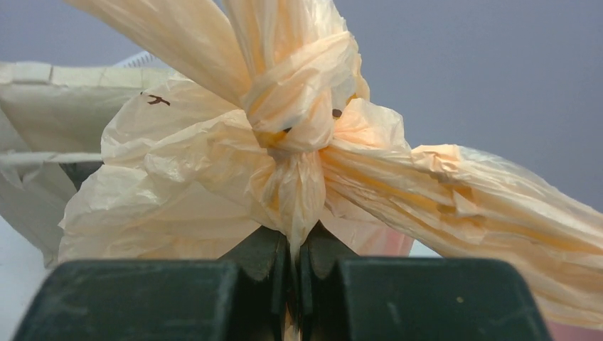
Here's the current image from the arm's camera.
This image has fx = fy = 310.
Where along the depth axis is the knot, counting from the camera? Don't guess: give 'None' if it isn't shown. I'd say 9 cm.
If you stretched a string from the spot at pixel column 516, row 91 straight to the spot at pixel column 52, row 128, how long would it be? Close to 68 cm.
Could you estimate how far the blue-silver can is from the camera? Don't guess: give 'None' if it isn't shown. None
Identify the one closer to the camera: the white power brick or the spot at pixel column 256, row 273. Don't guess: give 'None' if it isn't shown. None
